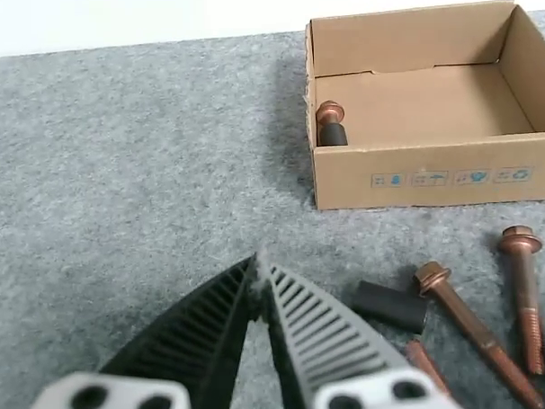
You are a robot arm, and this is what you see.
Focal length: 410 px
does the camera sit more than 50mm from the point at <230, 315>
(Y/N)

Y.

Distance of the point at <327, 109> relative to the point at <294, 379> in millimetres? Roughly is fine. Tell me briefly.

I get 231mm.

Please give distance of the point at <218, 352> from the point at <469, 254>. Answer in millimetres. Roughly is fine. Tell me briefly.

177mm

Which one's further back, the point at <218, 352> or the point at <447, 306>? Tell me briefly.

The point at <447, 306>.

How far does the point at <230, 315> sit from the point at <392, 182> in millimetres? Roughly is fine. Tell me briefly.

The distance is about 153mm.

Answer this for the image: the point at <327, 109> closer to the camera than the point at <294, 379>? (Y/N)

N.

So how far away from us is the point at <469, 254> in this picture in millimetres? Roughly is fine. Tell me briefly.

Its depth is about 220mm.

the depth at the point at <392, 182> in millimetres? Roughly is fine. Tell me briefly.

It's about 227mm away.

